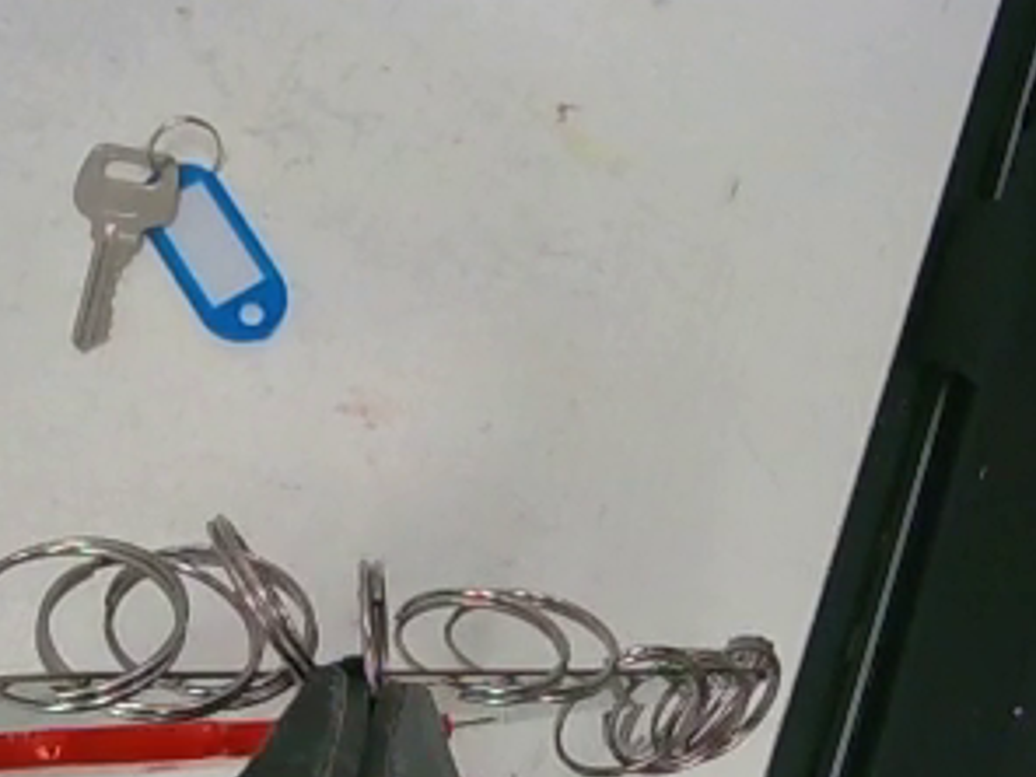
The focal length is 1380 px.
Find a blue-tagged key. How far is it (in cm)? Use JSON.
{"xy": [211, 253], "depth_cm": 33.4}
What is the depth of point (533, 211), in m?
0.355
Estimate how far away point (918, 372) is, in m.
0.371
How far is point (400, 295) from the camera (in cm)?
34.3
